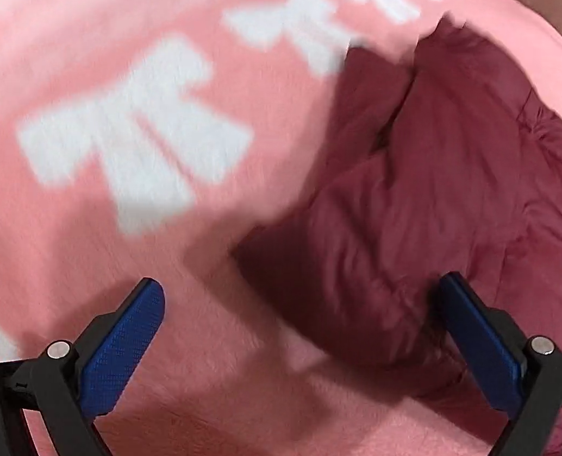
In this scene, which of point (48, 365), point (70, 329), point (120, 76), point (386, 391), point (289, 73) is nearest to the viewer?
point (48, 365)

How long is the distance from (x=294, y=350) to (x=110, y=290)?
8.0 cm

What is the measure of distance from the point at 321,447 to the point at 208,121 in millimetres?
168

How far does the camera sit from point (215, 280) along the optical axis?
139mm

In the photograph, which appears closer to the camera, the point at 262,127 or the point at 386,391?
the point at 386,391

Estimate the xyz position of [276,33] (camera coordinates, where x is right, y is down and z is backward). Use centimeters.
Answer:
(-0.4, -13.9, -21.2)

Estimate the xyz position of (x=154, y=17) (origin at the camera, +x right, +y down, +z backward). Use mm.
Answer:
(-92, -143, -188)

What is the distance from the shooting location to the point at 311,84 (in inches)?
7.83

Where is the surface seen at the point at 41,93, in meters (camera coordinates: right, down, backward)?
(-0.141, -0.071, -0.145)

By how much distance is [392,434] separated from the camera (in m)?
0.129

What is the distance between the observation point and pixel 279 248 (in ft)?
0.394

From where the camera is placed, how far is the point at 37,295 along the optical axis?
0.113m

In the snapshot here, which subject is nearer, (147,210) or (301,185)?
(147,210)

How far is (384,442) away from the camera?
0.416 ft

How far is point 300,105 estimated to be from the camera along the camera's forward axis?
0.621 feet

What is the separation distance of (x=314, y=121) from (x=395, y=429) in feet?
0.562

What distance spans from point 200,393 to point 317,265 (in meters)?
0.070

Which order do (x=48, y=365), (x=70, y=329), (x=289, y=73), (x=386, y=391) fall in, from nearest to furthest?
1. (x=48, y=365)
2. (x=70, y=329)
3. (x=386, y=391)
4. (x=289, y=73)

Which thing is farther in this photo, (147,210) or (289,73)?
(289,73)

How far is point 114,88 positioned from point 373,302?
0.554 feet

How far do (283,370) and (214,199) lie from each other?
0.269ft

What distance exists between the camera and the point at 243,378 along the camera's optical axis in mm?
125

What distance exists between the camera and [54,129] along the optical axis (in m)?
0.141
